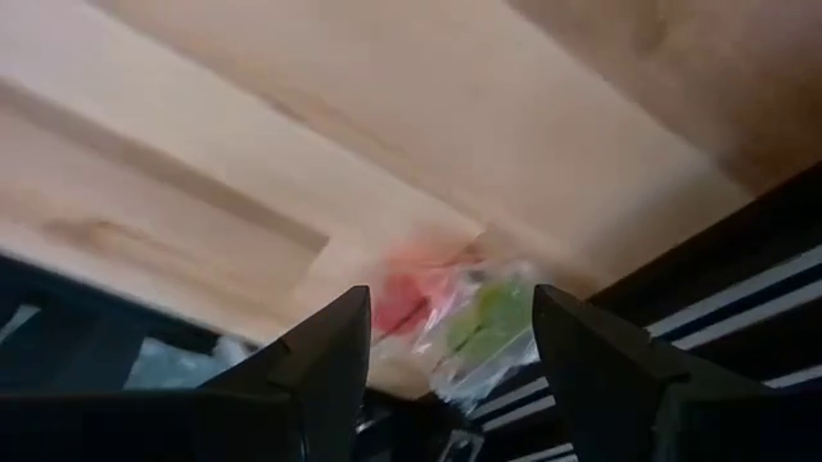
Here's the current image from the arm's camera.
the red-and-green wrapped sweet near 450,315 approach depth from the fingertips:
42 mm
